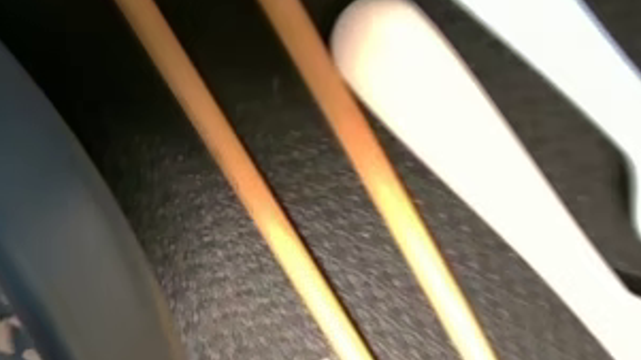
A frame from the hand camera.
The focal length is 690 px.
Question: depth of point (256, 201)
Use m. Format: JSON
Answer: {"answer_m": 0.163}

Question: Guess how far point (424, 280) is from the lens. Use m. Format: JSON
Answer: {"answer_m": 0.172}

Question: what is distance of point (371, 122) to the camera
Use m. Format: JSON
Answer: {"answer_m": 0.166}

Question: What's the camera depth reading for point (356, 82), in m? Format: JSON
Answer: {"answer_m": 0.163}

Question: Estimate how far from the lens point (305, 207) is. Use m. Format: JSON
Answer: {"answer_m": 0.166}

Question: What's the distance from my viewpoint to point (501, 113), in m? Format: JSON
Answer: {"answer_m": 0.170}

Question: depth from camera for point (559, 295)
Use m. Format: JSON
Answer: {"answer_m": 0.178}

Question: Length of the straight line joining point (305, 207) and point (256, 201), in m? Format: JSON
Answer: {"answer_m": 0.012}

